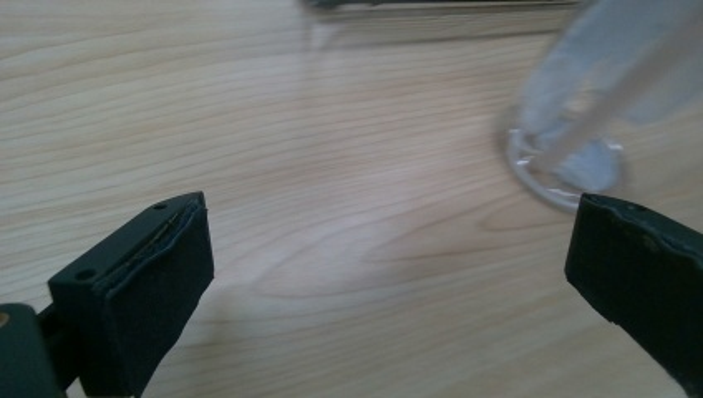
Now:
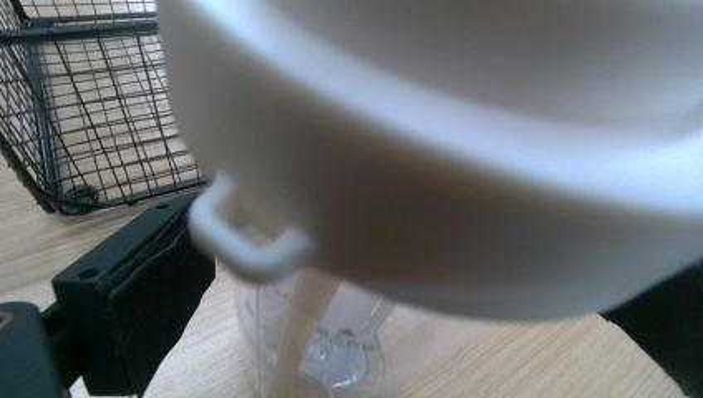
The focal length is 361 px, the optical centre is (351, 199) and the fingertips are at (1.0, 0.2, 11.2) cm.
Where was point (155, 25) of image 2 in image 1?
out of view
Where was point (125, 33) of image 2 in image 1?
out of view
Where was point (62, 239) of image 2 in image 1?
[316, 25]
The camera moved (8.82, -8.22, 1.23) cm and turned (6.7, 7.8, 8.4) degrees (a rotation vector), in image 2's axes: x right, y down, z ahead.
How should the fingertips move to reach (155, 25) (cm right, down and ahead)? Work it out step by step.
In image 1: out of view, so can't triangulate
Depth by eye ≈ 13.8 cm
Right of the camera = (x - centre x) × depth / focal length = (155 - 351) × 13.8 / 361 = -7.5 cm
Down from the camera = (y - centre y) × depth / focal length = (25 - 199) × 13.8 / 361 = -6.7 cm
From the fingertips = (right, down, depth) - fingertips = (-7.5, -6.7, 13.8) - (1.0, 0.2, 11.2) = (-8.5, -6.9, 2.6) cm
If I closed now, would that point be between the fingertips? no
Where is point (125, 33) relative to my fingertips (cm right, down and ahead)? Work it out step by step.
In image 1: out of view, so can't triangulate
Depth by eye ≈ 13.4 cm
Right of the camera = (x - centre x) × depth / focal length = (125 - 351) × 13.4 / 361 = -8.4 cm
Down from the camera = (y - centre y) × depth / focal length = (33 - 199) × 13.4 / 361 = -6.2 cm
From the fingertips = (right, down, depth) - fingertips = (-8.4, -6.2, 13.4) - (1.0, 0.2, 11.2) = (-9.4, -6.4, 2.2) cm
If I closed now, would that point be between the fingertips? no
